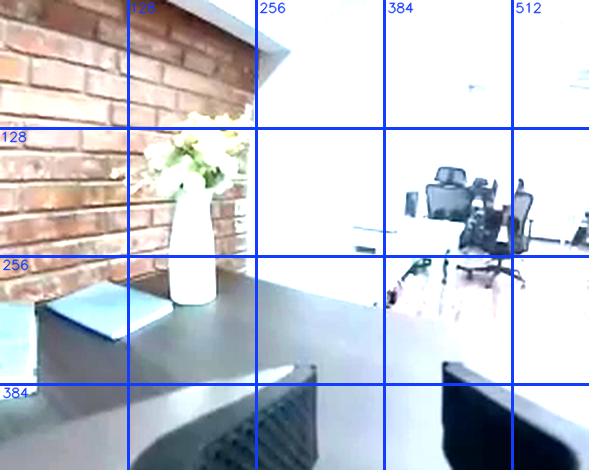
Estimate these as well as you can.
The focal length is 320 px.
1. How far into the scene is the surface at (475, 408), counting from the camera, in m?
About 0.07 meters
